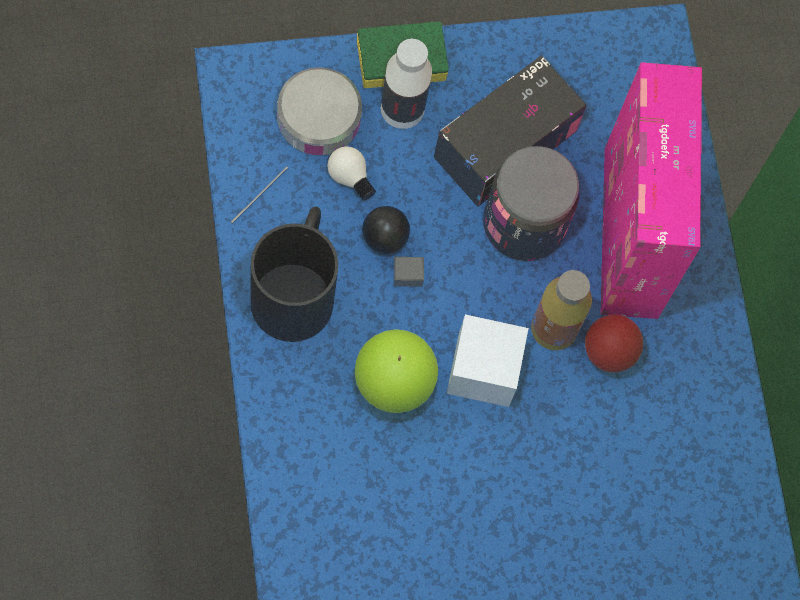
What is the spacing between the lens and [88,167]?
2.856 m

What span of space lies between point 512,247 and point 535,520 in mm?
270

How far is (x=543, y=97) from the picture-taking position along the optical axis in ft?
6.779

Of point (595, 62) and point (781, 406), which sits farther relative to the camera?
point (781, 406)

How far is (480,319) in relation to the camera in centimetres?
199.1

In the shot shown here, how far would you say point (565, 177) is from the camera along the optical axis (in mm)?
1996

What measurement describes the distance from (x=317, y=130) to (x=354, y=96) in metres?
0.053

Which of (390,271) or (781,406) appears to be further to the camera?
(781,406)

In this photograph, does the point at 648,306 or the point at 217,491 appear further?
the point at 217,491

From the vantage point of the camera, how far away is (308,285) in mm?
2051

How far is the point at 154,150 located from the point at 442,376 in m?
0.961

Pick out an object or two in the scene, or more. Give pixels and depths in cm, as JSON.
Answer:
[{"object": "jar", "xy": [531, 203], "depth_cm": 198.5}, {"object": "ball", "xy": [614, 343], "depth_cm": 200.0}]

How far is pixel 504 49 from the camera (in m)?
2.156

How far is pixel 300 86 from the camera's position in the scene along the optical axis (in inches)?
82.16

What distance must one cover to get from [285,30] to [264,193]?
0.904m

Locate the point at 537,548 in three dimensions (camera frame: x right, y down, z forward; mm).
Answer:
(131, 238, 1986)

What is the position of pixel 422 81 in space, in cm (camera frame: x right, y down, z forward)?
(2.2, -21.3, 202.8)

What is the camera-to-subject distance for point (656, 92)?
6.310 feet
